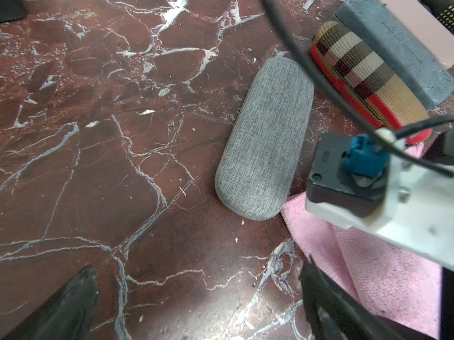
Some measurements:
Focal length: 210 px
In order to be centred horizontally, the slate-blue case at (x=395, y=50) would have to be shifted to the left.
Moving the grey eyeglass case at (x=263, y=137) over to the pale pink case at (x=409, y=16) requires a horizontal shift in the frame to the right.
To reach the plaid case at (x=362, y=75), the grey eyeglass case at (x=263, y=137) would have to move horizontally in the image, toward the right.
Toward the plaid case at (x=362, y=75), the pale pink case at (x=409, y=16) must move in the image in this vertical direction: down.
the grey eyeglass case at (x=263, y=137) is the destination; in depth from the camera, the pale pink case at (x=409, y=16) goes closer
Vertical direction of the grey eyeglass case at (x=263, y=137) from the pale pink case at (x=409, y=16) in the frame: down
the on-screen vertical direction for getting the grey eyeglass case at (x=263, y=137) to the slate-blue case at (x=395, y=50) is up
